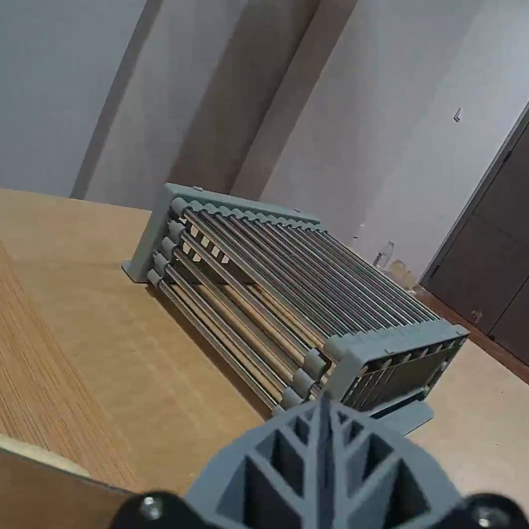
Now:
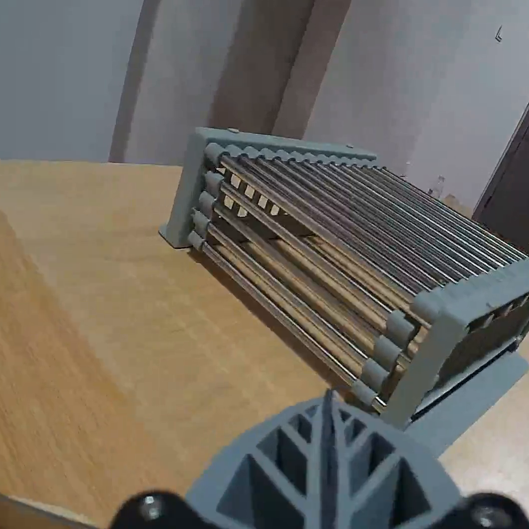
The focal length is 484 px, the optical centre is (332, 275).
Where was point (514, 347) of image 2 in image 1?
[421, 396]
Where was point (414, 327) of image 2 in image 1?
[325, 363]
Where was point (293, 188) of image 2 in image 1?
[242, 242]
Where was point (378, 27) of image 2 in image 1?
[344, 99]
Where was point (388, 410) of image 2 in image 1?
hidden
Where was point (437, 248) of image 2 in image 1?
[356, 303]
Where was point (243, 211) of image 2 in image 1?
[197, 257]
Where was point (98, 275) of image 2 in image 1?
[70, 299]
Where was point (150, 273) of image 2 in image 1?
[114, 303]
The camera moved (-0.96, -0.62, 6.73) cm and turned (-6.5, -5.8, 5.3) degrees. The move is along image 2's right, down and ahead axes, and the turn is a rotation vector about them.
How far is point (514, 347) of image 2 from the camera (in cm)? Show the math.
In image 1: (421, 396)
Lens distortion: small
Without the rotation = (421, 396) rotated by (6.5, 5.8, -5.3) degrees = (479, 330)
Disparity in x = 479 − 514 = -35 px
Pixels from centre = 479 − 332 = 147 px
Depth = (focal length × move right − pixels from centre × move ahead) / disparity = (484 × (-0.96) − 147 × 6.73) / (-35) = (-464.64 − 989.31) / (-35) = -1453.95 / (-35) = 41.5 cm
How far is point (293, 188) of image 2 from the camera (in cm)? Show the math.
In image 1: (242, 242)
Lens distortion: small
Without the rotation = (242, 242) rotated by (6.5, 5.8, -5.3) degrees = (286, 193)
Disparity in x = 286 − 293 = -7 px, too small to triangulate
Estimated depth ≈ 32.3 cm
